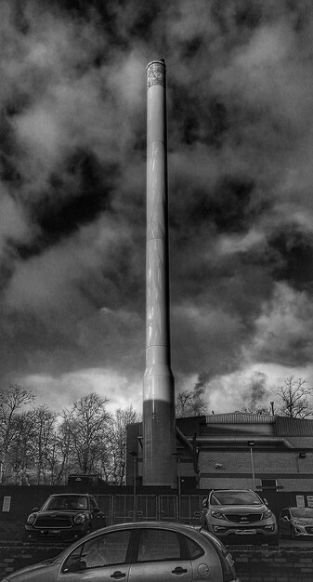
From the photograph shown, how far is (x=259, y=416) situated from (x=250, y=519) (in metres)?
49.0

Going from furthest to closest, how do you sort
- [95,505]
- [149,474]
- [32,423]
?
[32,423], [149,474], [95,505]

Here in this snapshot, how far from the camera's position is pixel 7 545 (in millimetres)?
11508

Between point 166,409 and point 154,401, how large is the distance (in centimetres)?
95

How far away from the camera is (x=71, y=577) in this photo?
7449 mm

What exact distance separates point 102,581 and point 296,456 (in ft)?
133

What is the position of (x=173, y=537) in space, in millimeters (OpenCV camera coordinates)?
(240, 3533, 7750)

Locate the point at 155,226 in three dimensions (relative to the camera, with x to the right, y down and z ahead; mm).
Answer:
(-69, -4806, 40281)

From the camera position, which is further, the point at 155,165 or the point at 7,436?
the point at 7,436

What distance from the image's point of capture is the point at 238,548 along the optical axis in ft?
35.8

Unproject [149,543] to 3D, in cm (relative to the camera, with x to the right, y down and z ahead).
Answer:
(-11, 363, 779)

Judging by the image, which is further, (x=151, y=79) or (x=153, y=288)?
(x=151, y=79)

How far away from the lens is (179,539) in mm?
7668

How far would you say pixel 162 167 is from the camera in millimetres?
42562

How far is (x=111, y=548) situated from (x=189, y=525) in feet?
3.95

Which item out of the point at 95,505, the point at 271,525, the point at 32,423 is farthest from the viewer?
the point at 32,423

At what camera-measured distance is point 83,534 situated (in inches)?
569

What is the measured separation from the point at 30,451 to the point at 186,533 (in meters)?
61.5

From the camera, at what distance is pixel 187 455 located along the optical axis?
46.7 meters

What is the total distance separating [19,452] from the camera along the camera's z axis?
206ft

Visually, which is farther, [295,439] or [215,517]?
[295,439]

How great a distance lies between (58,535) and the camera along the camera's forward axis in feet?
47.3

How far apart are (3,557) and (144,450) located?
25.2 meters
